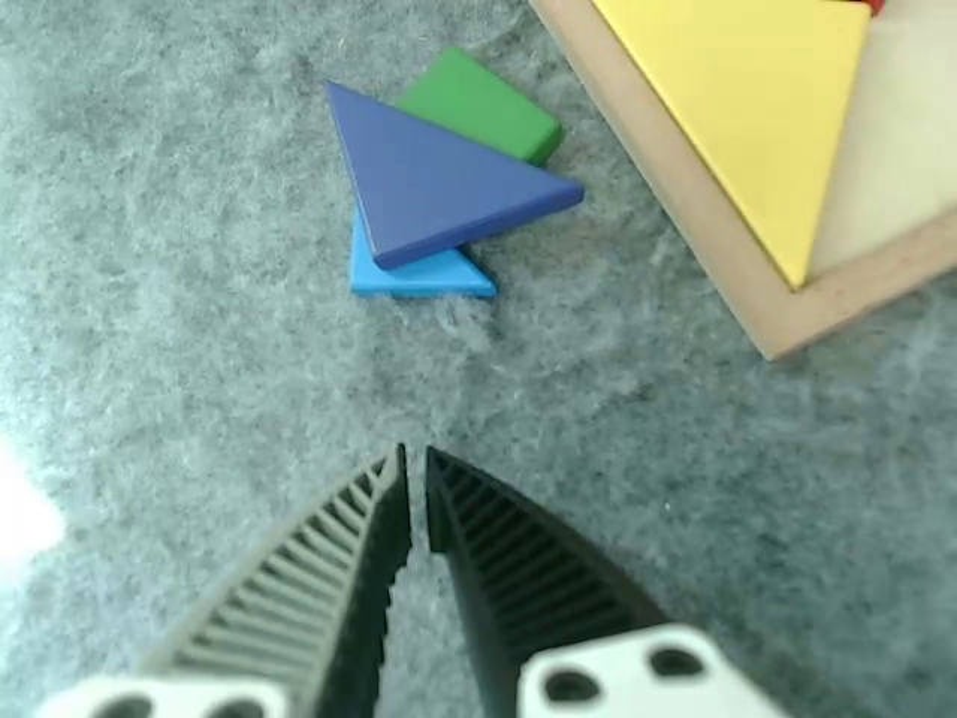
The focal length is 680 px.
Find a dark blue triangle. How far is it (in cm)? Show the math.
Position in the image: (441, 186)
Edges: (404, 264), (457, 135)
Apparent span = sqrt((457 - 404)^2 + (264 - 135)^2) = 139 px
Real span: about 2.9 cm
Depth = focal length * real span / apparent span = 680 * 2.9 / 139 = 14.2 cm
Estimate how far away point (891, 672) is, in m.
0.131
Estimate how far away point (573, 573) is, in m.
0.094
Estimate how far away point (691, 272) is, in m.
0.148
